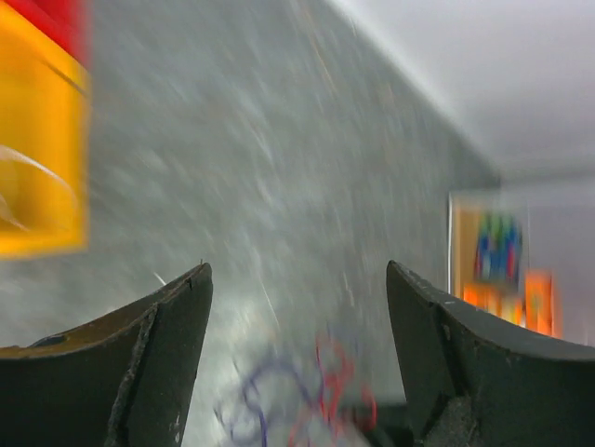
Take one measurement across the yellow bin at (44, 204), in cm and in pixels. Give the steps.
Actual size ≈ 12.3 cm
Edges: (43, 34), (43, 253)
Apparent size = 253 − 34 = 219 px
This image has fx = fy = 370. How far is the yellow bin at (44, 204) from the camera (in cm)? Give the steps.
Distance from the camera = focal length × actual size ÷ apparent size = 370 × 12.3 ÷ 219 = 20.8 cm
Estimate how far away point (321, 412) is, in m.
0.429
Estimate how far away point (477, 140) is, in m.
0.761
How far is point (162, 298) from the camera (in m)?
0.104
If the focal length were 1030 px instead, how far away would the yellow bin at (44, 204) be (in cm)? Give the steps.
Distance from the camera = focal length × actual size ÷ apparent size = 1030 × 12.3 ÷ 219 = 57.8 cm
